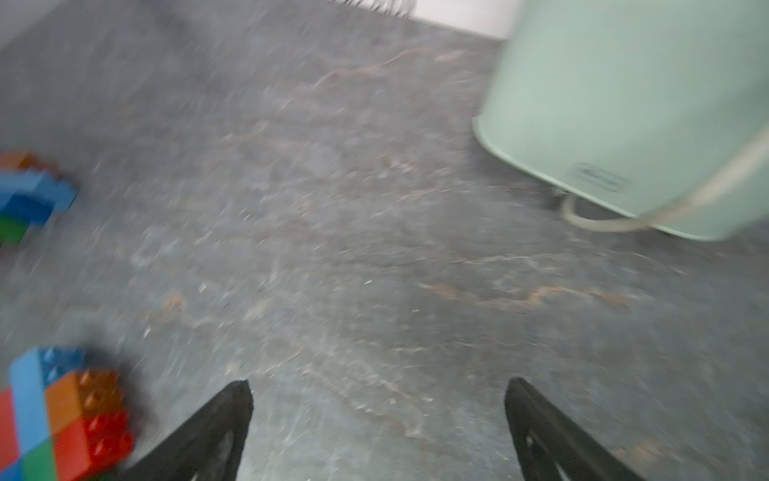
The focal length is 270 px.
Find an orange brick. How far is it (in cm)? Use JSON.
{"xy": [86, 393], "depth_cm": 19.3}
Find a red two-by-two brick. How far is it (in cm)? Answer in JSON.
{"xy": [94, 443], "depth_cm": 18.0}
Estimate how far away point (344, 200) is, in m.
0.273
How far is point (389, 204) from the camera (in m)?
0.269
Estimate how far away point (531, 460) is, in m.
0.082
